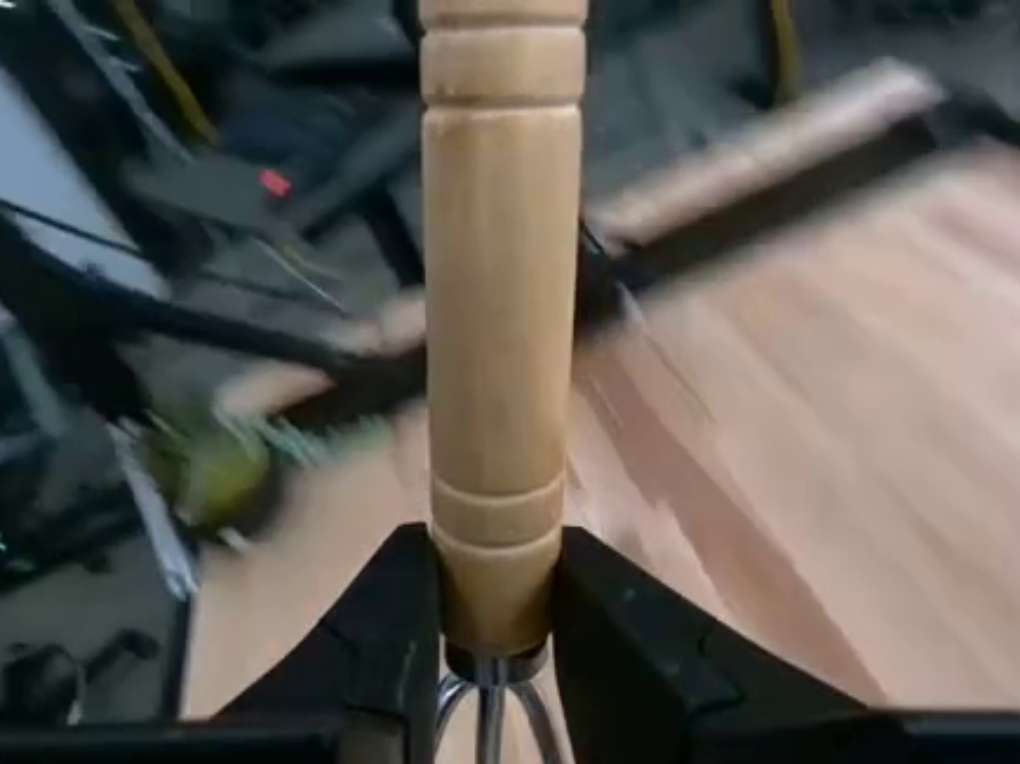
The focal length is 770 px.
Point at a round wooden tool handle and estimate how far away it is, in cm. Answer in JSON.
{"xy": [501, 45], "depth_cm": 7.5}
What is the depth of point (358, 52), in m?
1.200
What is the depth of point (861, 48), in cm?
257.0
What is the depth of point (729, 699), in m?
0.060
